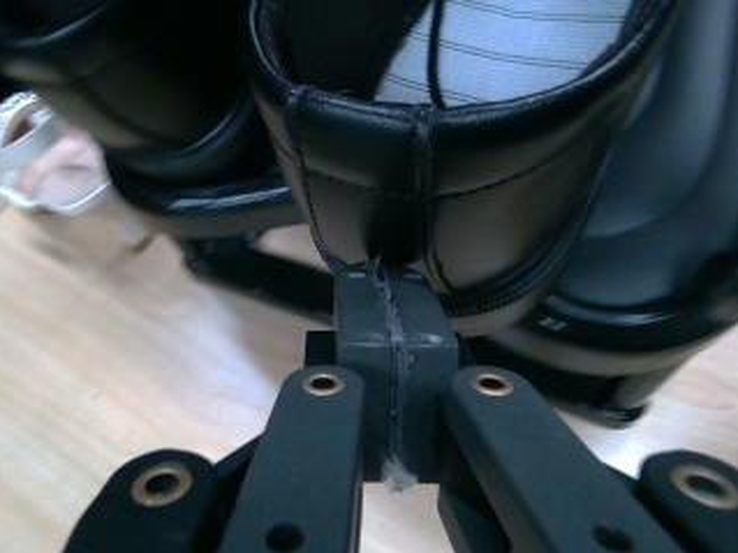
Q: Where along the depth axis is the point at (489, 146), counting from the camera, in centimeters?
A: 7.5
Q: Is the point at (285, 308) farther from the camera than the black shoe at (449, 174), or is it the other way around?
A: point at (285, 308)
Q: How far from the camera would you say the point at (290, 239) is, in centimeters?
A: 32.3
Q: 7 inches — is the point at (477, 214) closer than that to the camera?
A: yes
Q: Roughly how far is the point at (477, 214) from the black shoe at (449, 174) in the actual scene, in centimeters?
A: 1.3
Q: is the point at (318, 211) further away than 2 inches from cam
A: yes
